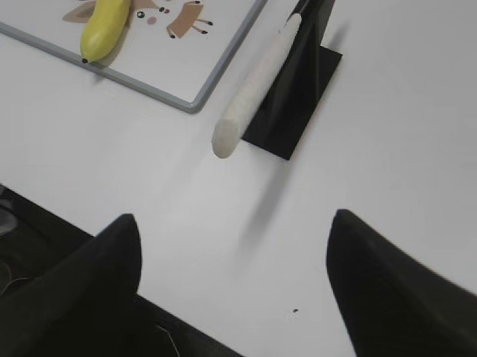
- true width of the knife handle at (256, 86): 18 mm
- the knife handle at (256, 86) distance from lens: 251 mm
